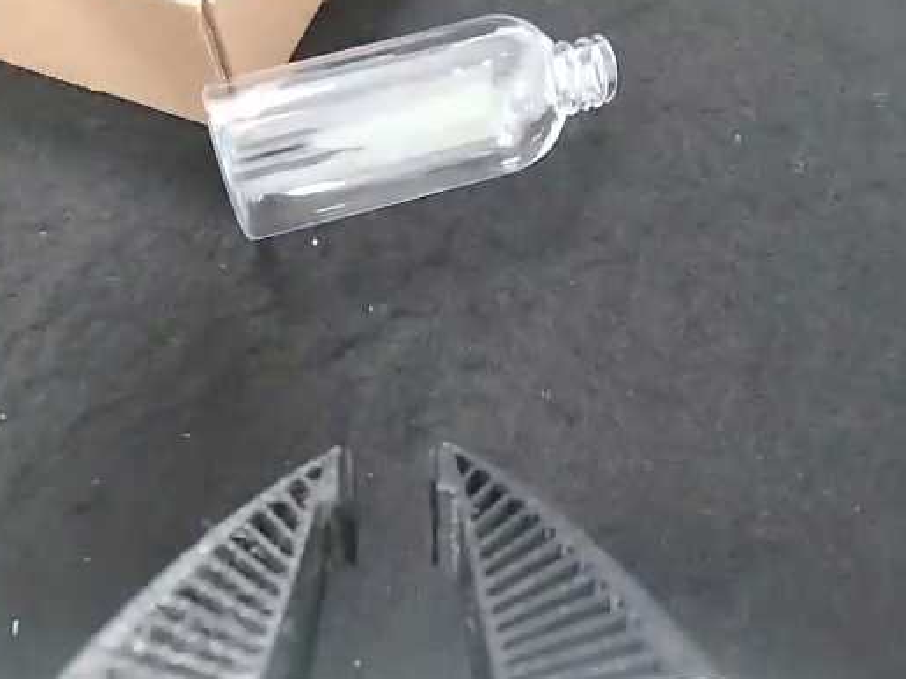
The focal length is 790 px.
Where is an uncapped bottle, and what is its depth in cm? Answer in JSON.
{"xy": [394, 118], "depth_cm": 20.7}
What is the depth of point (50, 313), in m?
0.222
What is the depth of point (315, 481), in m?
0.134
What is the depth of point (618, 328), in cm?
21.9
